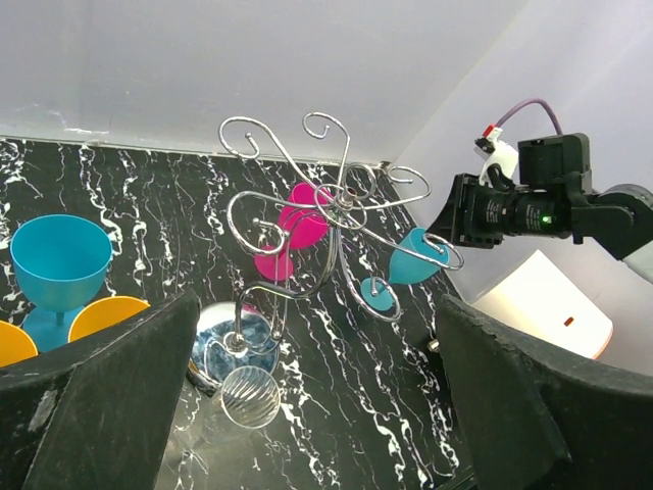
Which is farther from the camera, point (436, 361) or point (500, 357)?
point (436, 361)

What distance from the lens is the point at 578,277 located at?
77.9cm

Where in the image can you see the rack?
(327,204)

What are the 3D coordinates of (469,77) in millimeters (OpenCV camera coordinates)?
(361, -408, 949)

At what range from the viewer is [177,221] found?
26.60 inches

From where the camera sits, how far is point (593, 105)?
73.1cm

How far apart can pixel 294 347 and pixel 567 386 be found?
1.936ft

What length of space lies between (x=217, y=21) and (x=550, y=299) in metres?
0.692

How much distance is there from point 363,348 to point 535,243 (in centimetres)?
44.5

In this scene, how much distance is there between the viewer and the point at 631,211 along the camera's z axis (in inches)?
15.77

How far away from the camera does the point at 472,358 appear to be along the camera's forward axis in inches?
4.33

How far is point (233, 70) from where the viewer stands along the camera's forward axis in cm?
72.1

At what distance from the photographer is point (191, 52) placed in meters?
0.662

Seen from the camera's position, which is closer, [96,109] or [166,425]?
[166,425]

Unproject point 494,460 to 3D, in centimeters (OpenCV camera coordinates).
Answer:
(4.3, 5.2, 9.7)

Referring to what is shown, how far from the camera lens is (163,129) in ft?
2.485

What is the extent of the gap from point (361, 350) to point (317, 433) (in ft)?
0.565

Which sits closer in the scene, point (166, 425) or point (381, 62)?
point (166, 425)
